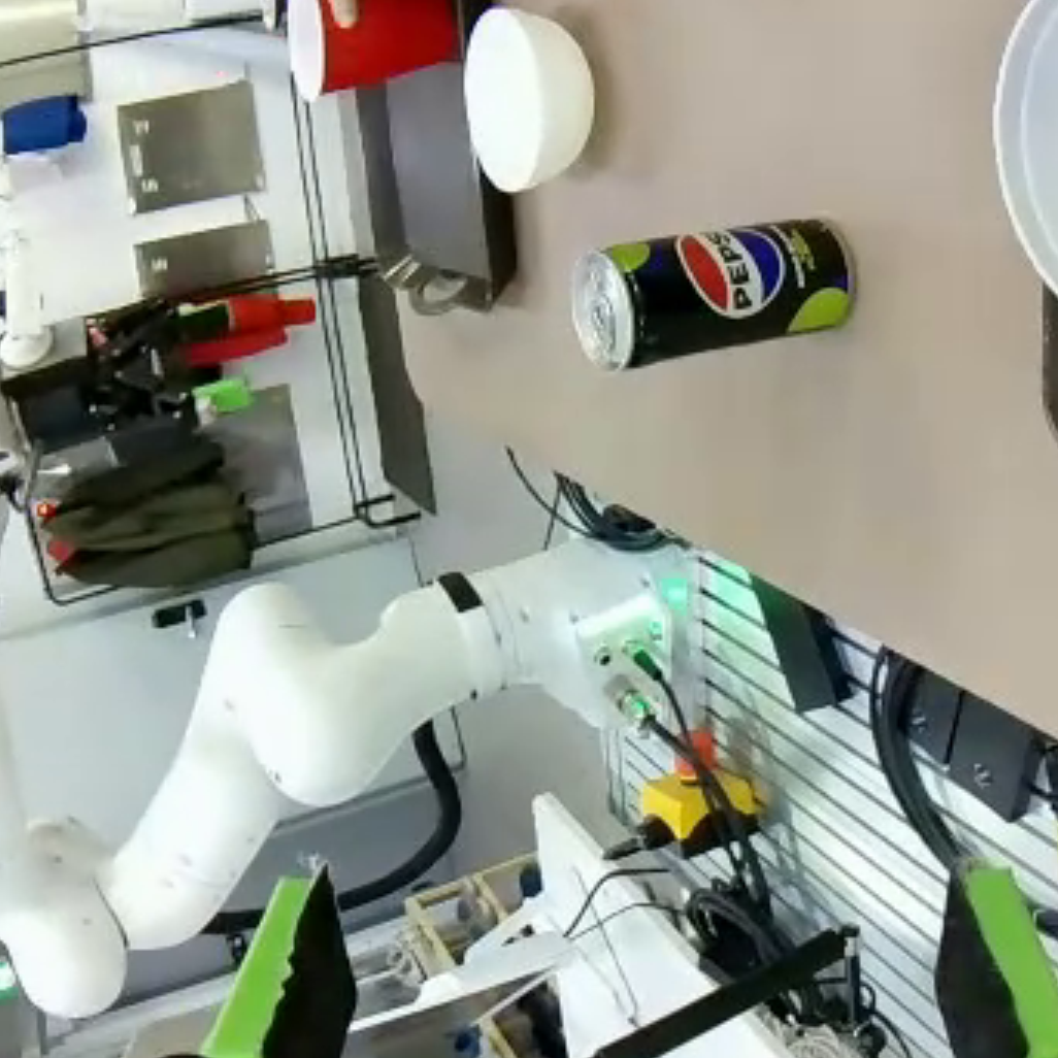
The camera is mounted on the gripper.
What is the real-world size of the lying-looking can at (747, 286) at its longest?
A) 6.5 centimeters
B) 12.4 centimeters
B
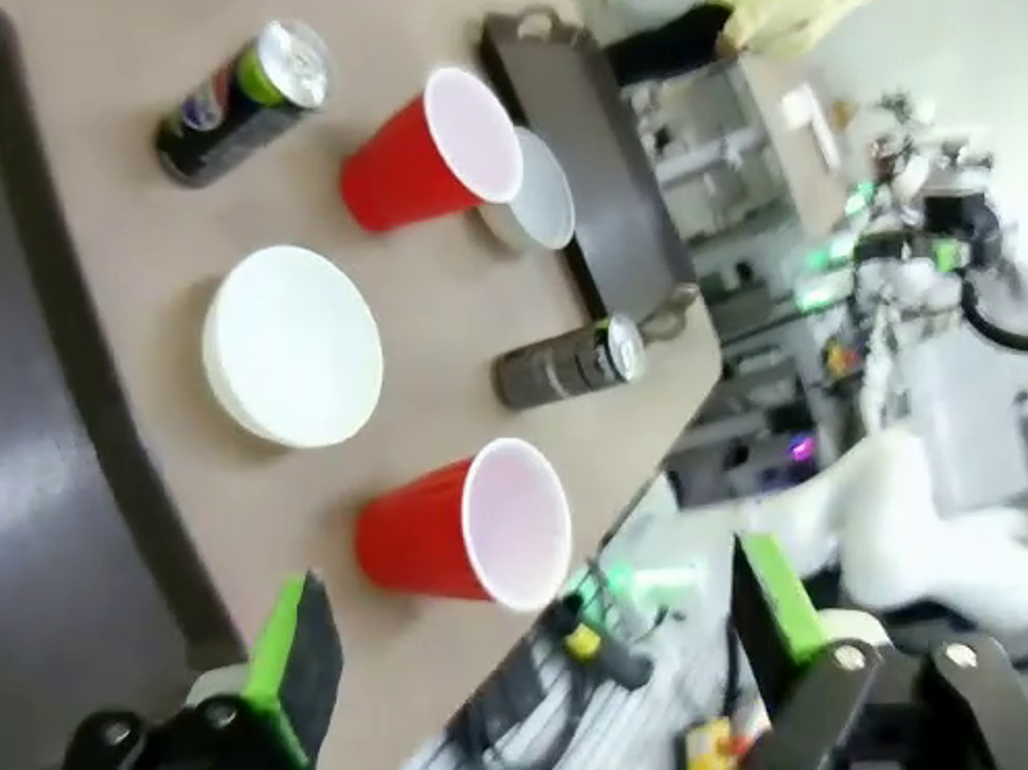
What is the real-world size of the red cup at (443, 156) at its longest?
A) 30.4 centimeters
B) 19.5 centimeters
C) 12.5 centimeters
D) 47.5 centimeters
C
